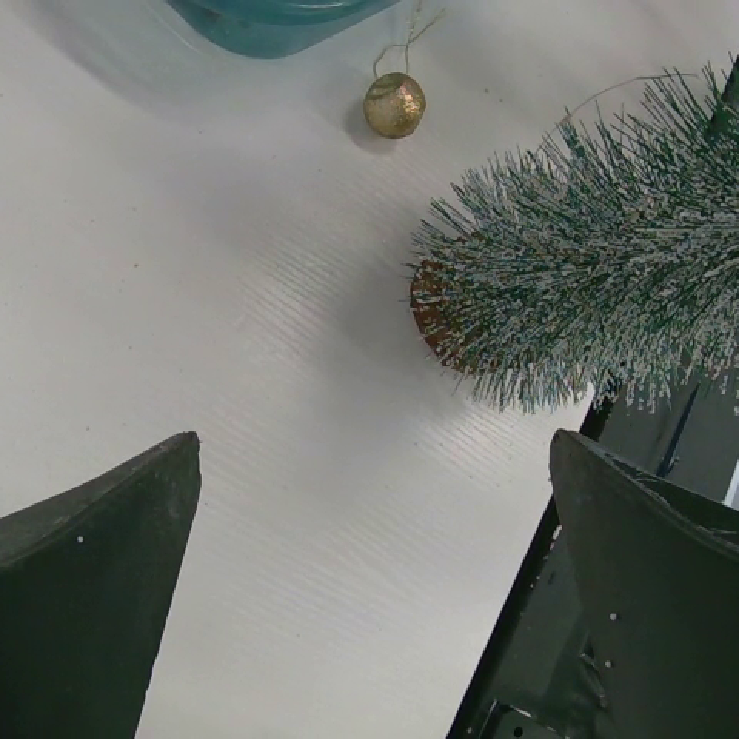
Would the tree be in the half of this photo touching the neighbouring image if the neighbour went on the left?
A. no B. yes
A. no
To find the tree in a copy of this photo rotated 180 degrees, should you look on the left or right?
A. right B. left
B. left
